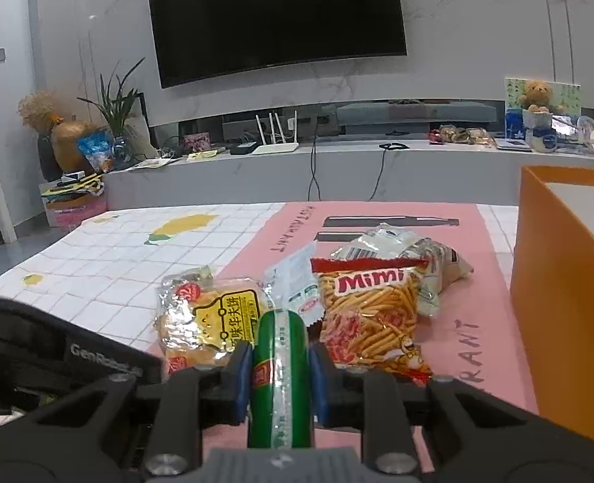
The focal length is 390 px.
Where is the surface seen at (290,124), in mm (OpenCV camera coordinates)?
(-28, -526, 1722)

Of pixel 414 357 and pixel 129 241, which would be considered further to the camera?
pixel 129 241

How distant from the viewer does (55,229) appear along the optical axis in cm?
213.1

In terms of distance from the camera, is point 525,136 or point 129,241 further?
point 525,136

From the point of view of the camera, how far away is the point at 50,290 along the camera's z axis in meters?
0.410

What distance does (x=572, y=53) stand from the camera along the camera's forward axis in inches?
49.29

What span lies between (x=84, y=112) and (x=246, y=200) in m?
1.289

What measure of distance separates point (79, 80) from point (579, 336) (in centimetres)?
256.2

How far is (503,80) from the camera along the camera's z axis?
1.415 metres

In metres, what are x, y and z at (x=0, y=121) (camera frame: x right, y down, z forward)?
(-1.898, -0.808, 1.920)

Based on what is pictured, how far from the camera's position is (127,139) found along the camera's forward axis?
1.963 metres

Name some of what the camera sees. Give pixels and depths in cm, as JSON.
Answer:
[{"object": "orange box", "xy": [566, 304], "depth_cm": 17.0}, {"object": "green tube", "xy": [281, 367], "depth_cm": 11.2}]

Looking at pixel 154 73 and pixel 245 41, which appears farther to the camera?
pixel 154 73

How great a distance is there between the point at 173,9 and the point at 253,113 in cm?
67.0

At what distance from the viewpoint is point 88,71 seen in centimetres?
194.9

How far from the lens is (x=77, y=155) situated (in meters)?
1.960

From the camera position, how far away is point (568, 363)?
0.156m

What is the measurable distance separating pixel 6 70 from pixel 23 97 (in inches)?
9.38
